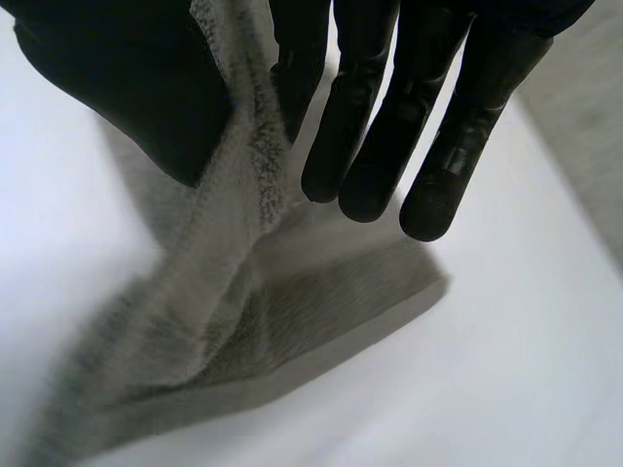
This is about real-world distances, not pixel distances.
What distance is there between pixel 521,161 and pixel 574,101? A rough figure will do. I get 114 millimeters.
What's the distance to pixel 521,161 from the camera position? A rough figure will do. It's roughly 587 millimeters from the lens.
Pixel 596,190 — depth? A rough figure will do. It's about 572 millimeters away.
